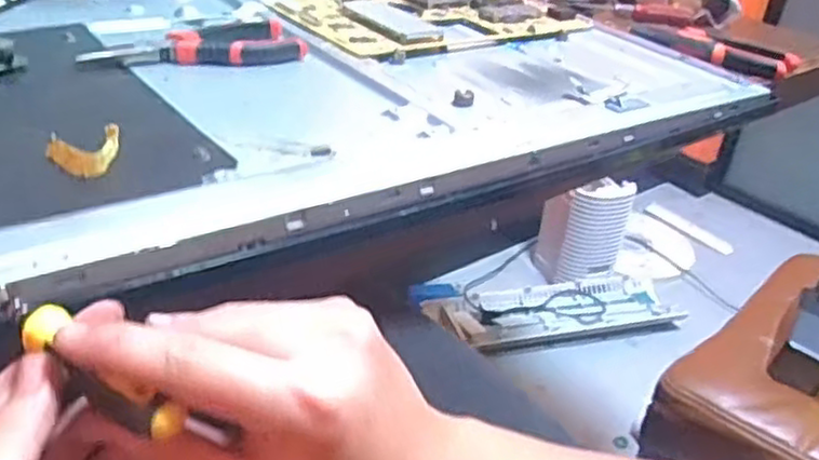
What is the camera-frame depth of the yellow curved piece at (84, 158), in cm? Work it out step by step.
Edge pixels: (45, 156), (120, 143)
Actual size parallel to the image plane ≈ 4.0 cm
Size in pixels = √((120 - 45)² + (156 - 143)²) = 76 px
Focal length ≈ 760 px
Distance = focal length × actual size / size in pixels = 760 × 4.0 / 76 = 40.0 cm
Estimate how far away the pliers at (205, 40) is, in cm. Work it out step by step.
Edge pixels: (75, 59), (303, 40)
Actual size parallel to the image plane ≈ 16.7 cm
Size in pixels = √((303 - 75)² + (59 - 40)²) = 229 px
Distance = focal length × actual size / size in pixels = 760 × 16.7 / 229 = 55.4 cm
